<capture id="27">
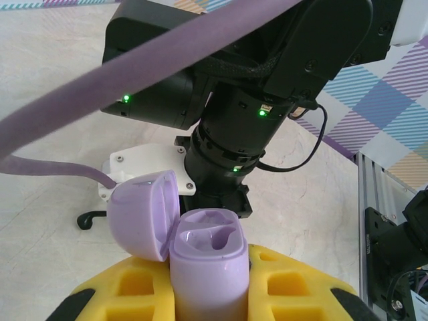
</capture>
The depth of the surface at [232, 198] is 240 mm.
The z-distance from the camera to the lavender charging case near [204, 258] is 57 mm.
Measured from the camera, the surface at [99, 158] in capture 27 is 325 mm away.
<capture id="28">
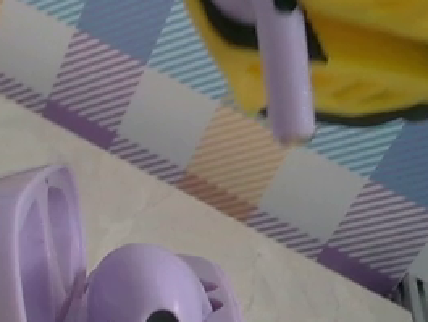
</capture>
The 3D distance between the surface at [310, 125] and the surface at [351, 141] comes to 603 mm.
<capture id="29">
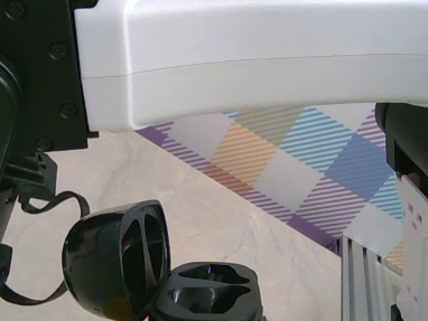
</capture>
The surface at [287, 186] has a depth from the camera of 764 mm.
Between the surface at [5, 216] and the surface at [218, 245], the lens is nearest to the surface at [5, 216].
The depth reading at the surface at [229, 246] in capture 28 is 590 mm.
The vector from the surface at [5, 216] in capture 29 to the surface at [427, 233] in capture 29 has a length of 262 mm.
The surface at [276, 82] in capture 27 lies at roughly 139 mm from the camera.
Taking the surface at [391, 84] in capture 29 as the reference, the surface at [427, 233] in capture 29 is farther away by 104 mm.
